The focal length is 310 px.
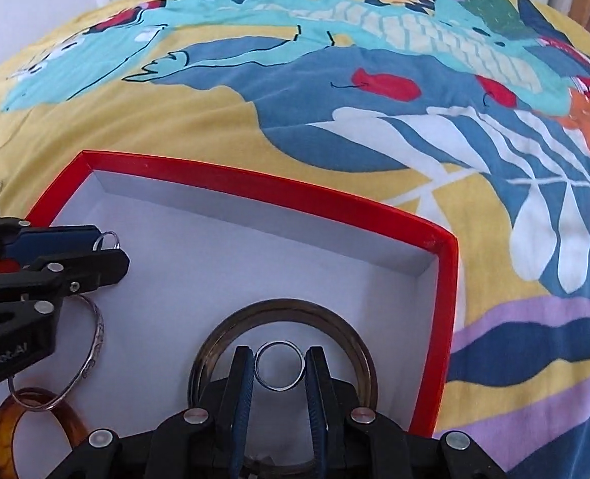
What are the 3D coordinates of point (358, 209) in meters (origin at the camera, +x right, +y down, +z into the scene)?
(0.025, -0.012, 0.123)

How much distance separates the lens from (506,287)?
0.132m

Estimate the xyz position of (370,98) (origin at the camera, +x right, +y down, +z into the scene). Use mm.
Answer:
(60, -114, 228)

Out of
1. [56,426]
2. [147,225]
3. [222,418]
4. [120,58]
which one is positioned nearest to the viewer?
[222,418]

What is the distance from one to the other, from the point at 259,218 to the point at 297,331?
55 mm

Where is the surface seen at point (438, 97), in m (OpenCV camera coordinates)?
(0.126, -0.128, 0.236)

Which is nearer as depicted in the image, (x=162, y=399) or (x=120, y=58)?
(x=162, y=399)

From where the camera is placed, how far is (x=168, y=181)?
14.6 centimetres

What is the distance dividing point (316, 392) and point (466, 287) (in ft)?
0.309

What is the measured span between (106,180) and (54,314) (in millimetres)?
108

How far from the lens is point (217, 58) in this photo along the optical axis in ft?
0.881

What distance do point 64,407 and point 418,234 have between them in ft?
0.581

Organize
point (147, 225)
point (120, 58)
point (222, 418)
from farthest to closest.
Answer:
point (120, 58)
point (147, 225)
point (222, 418)

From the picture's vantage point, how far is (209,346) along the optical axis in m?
0.117

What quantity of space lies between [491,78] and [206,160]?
337 mm

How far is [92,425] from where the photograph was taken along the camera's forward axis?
3.87 inches

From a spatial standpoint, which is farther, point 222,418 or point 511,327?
point 511,327

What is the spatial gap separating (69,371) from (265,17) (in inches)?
17.70

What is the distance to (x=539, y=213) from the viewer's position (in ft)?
0.528

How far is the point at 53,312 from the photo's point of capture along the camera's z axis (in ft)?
0.256

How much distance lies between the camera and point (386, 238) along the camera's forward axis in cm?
12.9

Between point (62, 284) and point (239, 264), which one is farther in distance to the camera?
point (239, 264)

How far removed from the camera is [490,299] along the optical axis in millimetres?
130
